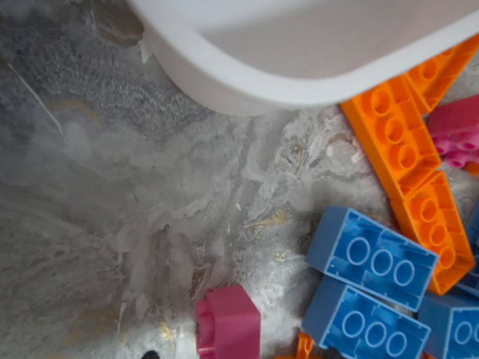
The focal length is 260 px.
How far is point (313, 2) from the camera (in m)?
0.126
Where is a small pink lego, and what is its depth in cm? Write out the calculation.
Location: (228, 315)
Endpoints: (196, 339), (259, 338)
Apparent span = √((259 - 196)² + (339 - 338)²) = 63 px
Real span ≈ 2.7 cm
Distance from the camera = focal length × real span / apparent span = 260 × 2.7 / 63 = 11.1 cm
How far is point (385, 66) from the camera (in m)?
0.069
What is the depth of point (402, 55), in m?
0.070
